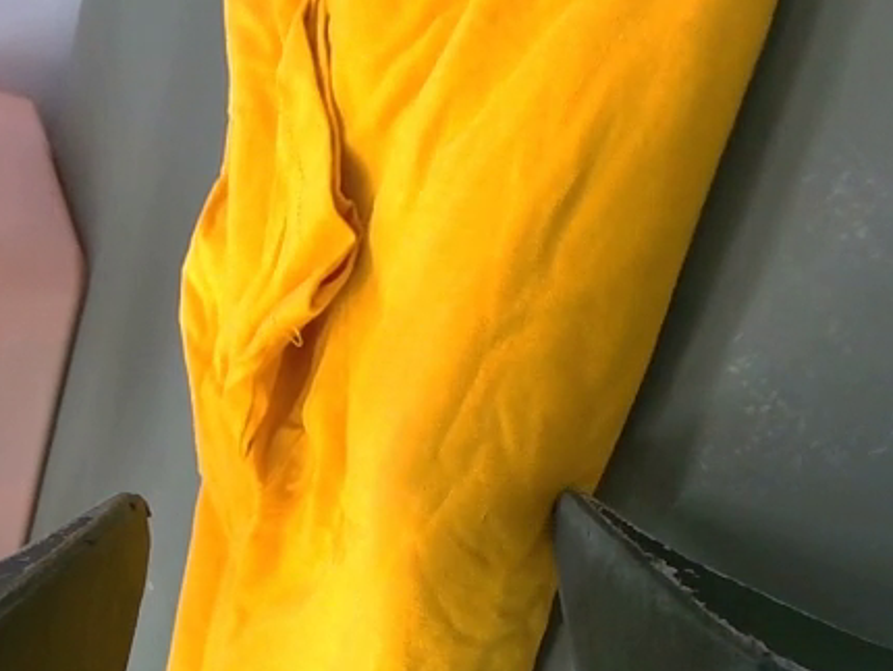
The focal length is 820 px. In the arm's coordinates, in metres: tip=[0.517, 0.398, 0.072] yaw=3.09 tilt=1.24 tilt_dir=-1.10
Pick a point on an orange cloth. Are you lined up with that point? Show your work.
Orange cloth: pixel (486, 88)
Spot straight below the gripper: (407, 506)
Offset right in the image ≈ 0.023 m
Offset up in the image ≈ 0.075 m
Image right, in the arm's axes = (cos(yaw), sin(yaw)) = (cos(3.09), sin(3.09)) = (-0.999, 0.052)
Image up, in the arm's axes = (-sin(yaw), cos(yaw)) = (-0.052, -0.999)
Move = offset right × image right + offset up × image up = 0.023 × (-0.999, 0.052) + 0.075 × (-0.052, -0.999) = (-0.027, -0.074) m
Goal = tip + move = (0.517, 0.398) + (-0.027, -0.074) = (0.490, 0.324) m
Distance to move = √((-0.027)² + (-0.074)²) = 0.079 m
Lined up (within 0.02 m)? 0.079 ≥ 0.02, so no
